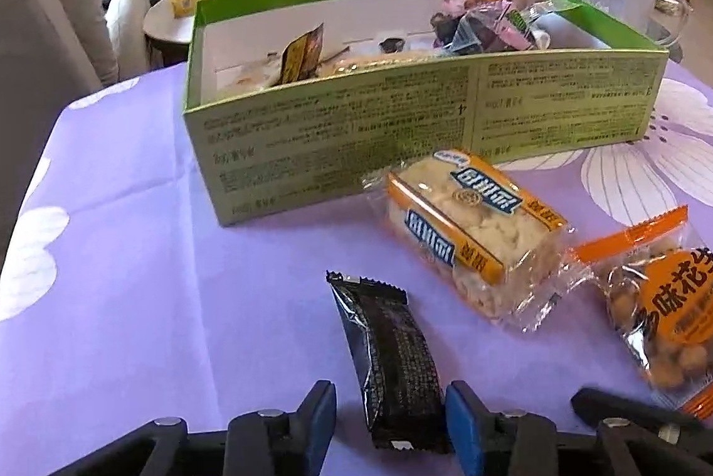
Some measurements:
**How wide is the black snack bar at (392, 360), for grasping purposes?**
3cm or so.

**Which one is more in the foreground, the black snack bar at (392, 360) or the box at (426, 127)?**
The black snack bar is the nearer one.

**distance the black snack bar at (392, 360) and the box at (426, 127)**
Straight line: 13cm.

